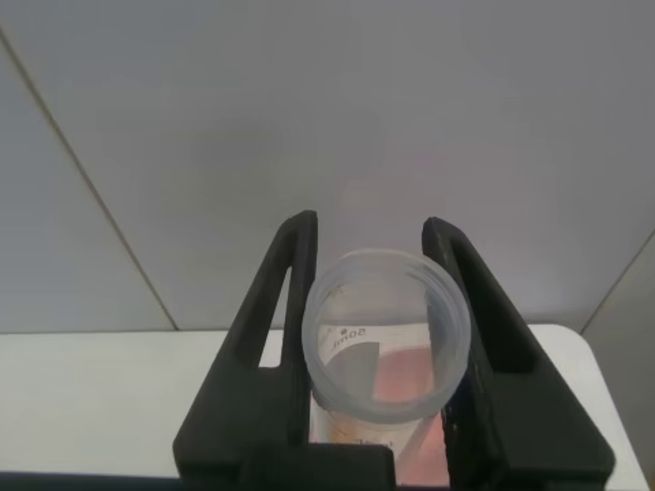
Q1. Estimate how far from the lens point column 487, row 132 is. Answer in millimetres.
A1. 262 mm

Q2. Next: depth of point column 22, row 370 minus depth of point column 90, row 220. Answer in millimetres.
A2. 94 mm

Q3. I need to know which of point column 284, row 44 and point column 617, row 374 is farther from the camera.
A3. point column 617, row 374

Q4. How far does point column 569, row 450 lie from the point of view of this shot (millimetres)?
A4. 62 mm

